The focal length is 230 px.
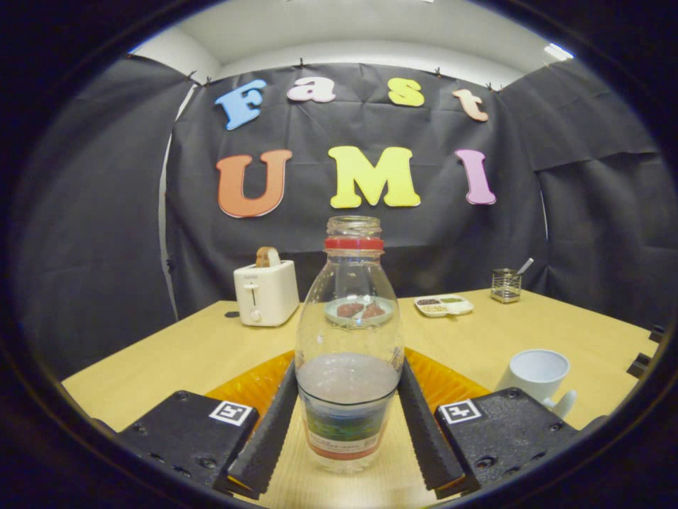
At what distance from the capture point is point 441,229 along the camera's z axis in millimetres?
813

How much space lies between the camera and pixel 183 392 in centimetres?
6.3

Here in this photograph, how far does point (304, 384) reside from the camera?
99mm

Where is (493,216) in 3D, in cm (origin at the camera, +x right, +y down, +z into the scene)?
(66.6, -19.6, 83.2)

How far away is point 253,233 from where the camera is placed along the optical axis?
0.795 m

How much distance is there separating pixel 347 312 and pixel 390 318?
2.2 centimetres

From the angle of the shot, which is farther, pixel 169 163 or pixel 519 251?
pixel 519 251

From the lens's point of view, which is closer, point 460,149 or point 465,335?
point 465,335

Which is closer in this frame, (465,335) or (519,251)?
(465,335)

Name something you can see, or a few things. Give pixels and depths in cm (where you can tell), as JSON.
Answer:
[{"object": "worktop", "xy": [185, 353], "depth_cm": 36.2}, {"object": "toaster", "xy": [266, 291], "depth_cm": 52.5}, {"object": "white cup", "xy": [537, 375]}, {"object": "small tray", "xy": [444, 305], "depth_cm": 58.3}, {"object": "wire holder", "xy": [506, 284]}, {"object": "bottle", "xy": [349, 339], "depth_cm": 9.7}]

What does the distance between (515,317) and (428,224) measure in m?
0.502

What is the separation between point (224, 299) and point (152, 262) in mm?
348

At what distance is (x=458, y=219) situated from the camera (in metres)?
0.817

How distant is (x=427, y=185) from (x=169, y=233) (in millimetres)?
1082

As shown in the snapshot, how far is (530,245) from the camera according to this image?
2.719ft

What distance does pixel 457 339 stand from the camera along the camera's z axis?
15.55 inches

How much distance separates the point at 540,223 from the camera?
0.822 meters

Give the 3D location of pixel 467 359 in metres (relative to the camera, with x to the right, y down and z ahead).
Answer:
(0.221, 0.206, 0.315)
